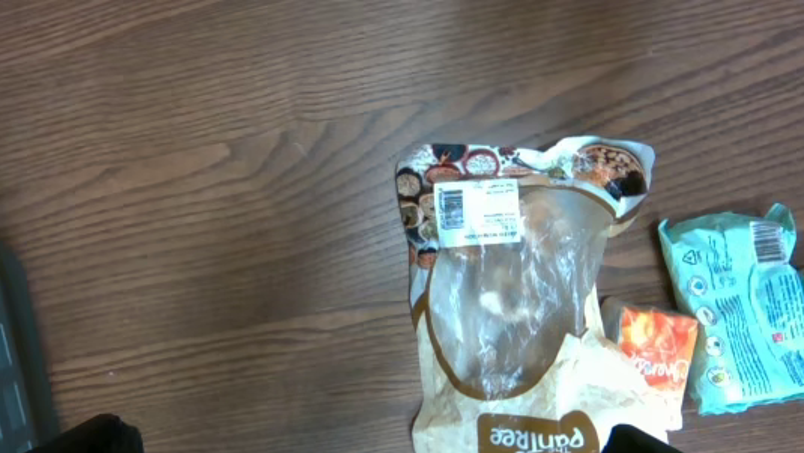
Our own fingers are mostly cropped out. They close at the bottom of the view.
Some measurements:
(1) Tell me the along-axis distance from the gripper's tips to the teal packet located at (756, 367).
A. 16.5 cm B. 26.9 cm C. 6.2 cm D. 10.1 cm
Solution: A
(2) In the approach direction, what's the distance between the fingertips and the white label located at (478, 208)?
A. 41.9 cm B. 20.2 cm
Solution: B
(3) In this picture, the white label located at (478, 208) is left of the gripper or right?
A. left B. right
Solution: B
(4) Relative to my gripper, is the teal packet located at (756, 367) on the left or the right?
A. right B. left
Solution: A
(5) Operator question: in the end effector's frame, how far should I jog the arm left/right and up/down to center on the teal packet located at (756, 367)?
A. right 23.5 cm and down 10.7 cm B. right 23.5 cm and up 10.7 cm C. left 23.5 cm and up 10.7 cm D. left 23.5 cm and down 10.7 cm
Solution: A
